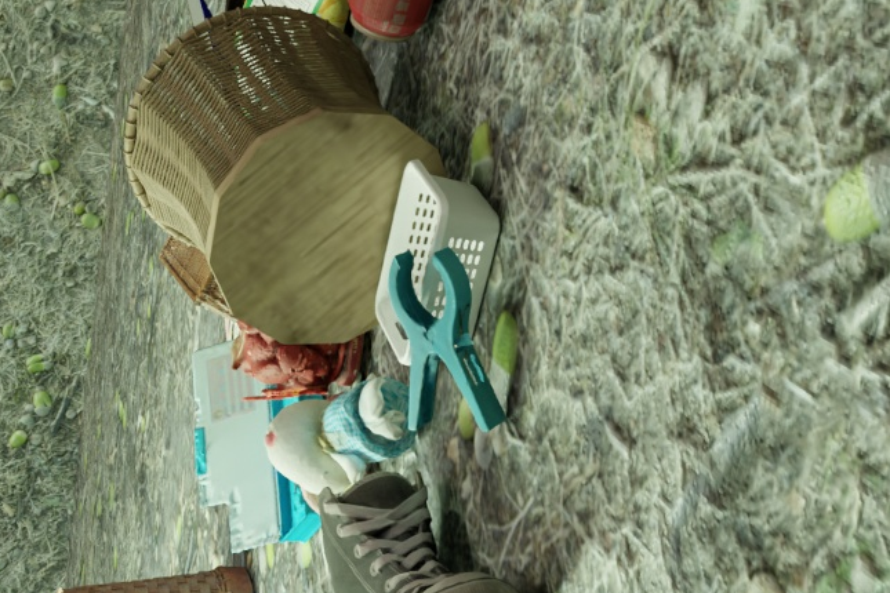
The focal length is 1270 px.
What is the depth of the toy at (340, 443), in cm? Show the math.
Opposite edges: (278, 473), (406, 387)
True size ≈ 12.2 cm
Size in pixels = sqrt((406 - 278)^2 + (473 - 387)^2) = 154 px
Depth = focal length * true size / size in pixels = 1270 * 12.2 / 154 = 100.6 cm
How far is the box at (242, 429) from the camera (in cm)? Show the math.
Opposite edges: (227, 342), (263, 546)
True size ≈ 20.6 cm
Size in pixels = sqrt((263 - 227)^2 + (546 - 342)^2) = 207 px
Depth = focal length * true size / size in pixels = 1270 * 20.6 / 207 = 126.4 cm
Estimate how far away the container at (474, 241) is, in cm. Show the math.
Opposite edges: (453, 180), (406, 366)
True size ≈ 13.5 cm
Size in pixels = sqrt((453 - 406)^2 + (366 - 180)^2) = 192 px
Depth = focal length * true size / size in pixels = 1270 * 13.5 / 192 = 89.3 cm
